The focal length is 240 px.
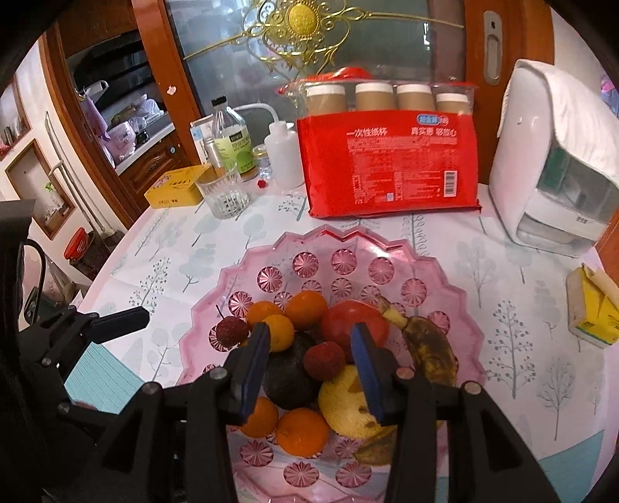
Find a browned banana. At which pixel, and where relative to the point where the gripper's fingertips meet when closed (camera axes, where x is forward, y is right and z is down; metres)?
(428, 348), offset (0.037, 0.095, 0.030)

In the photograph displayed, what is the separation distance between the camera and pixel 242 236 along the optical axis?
380 millimetres

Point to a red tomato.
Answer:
[354,319]

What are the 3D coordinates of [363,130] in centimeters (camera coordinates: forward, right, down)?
(26.8, 6.9, -17.8)

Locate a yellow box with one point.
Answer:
(594, 309)

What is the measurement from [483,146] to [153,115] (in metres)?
1.757

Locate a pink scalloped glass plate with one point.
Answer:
(266, 278)

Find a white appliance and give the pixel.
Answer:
[557, 162]

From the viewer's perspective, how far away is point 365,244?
9.91 inches

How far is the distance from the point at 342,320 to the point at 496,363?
201 millimetres

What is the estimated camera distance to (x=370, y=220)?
0.358 metres

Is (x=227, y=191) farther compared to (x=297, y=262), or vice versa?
(x=227, y=191)

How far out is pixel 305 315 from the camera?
22.7 cm

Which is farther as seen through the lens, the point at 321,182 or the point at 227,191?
the point at 227,191

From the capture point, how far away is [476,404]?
5.3 cm

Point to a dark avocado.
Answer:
(288, 377)

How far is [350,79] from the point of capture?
254 mm

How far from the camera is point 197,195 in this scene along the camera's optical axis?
0.460 metres

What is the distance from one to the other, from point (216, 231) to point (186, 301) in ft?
0.469

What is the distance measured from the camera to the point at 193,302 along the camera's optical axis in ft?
1.029

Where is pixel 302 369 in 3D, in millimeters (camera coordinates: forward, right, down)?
(189, -7, 88)

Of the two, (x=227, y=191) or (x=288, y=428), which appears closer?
(x=288, y=428)

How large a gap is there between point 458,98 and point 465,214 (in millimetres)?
198
